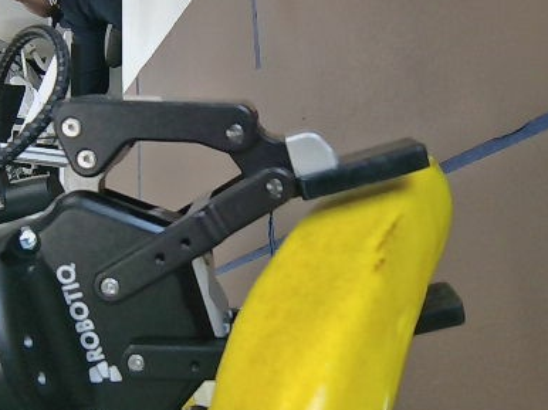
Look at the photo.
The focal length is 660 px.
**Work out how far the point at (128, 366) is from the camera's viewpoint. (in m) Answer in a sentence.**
The depth of the point at (128, 366) is 0.20 m.

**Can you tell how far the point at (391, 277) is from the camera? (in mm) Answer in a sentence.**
From where the picture was taken, the point at (391, 277) is about 156 mm away.

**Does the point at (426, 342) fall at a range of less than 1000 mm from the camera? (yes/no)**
yes

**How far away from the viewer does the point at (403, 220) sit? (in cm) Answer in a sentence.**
The range from the camera to the point at (403, 220) is 17 cm.

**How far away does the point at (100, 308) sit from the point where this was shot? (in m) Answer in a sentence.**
From where the picture was taken, the point at (100, 308) is about 0.20 m away.

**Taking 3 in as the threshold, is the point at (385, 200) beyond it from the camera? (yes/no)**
yes

